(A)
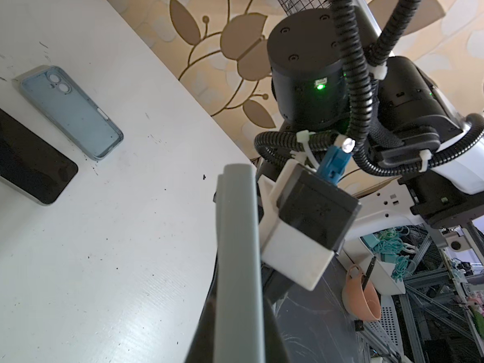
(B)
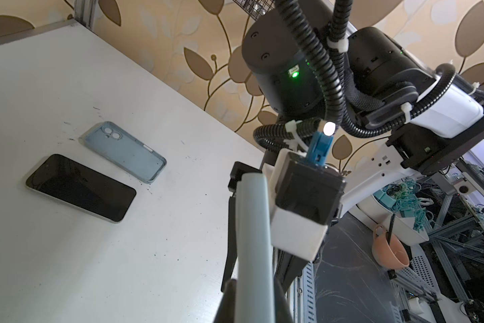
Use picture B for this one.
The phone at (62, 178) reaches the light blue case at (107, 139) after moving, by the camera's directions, 2 cm to the right, 7 cm up and 9 cm forward.
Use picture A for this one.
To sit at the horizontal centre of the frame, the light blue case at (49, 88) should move right.
